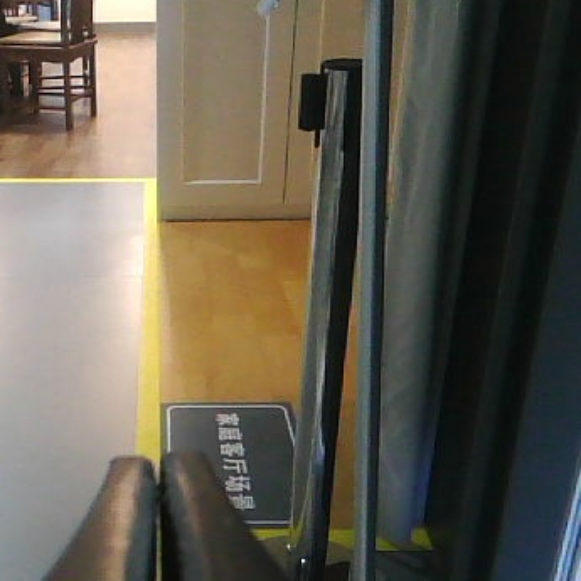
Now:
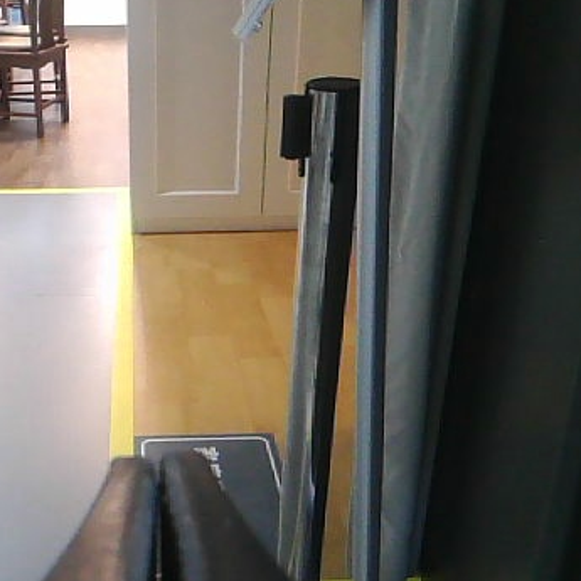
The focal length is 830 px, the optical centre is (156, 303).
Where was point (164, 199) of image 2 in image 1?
[189, 188]
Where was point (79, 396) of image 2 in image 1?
[109, 368]
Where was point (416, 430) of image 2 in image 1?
[421, 388]
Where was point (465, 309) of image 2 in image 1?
[467, 275]
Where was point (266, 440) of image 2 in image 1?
[284, 408]
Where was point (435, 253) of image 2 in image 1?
[439, 223]
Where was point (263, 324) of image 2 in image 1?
[283, 305]
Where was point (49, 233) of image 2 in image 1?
[79, 219]
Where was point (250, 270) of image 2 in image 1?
[271, 255]
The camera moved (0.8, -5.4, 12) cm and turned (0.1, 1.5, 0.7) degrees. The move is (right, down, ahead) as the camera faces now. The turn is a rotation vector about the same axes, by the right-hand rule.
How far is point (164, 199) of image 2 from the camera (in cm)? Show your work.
In image 1: (189, 188)
Lens distortion: small
Without the rotation = (189, 188) rotated by (-0.1, -1.5, -0.7) degrees = (166, 189)
Disparity in y = 189 - 199 = -10 px
Pixels from centre = 189 - 303 = -114 px
Depth = (focal length · move down - pixels from centre · move ahead) / disparity = (830 · (-5.4) - (-114) · 12) / (-10) = (-4482 - (-1368)) / (-10) = -3114 / (-10) = 311.4 cm
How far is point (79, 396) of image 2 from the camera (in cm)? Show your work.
In image 1: (109, 368)
Lens distortion: small
Without the rotation = (109, 368) rotated by (-0.1, -1.5, -0.7) degrees = (88, 370)
Disparity in y = 370 - 396 = -26 px
Pixels from centre = 370 - 303 = 67 px
Depth = (focal length · move down - pixels from centre · move ahead) / disparity = (830 · (-5.4) - 67 · 12) / (-26) = (-4482 - 804) / (-26) = -5286 / (-26) = 203.3 cm
